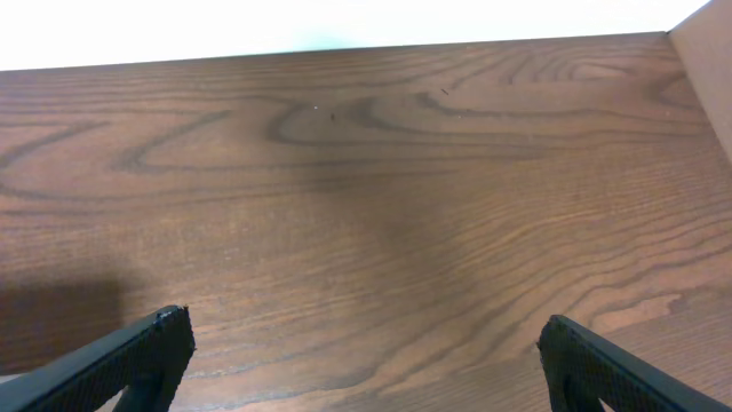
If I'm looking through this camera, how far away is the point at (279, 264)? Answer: 33.6 cm
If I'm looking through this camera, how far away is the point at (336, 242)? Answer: 35.1 cm
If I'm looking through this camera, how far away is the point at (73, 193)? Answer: 32.3 cm
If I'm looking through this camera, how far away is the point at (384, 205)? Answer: 37.0 cm
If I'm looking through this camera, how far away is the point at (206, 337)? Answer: 30.9 cm
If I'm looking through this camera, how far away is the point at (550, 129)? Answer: 43.3 cm
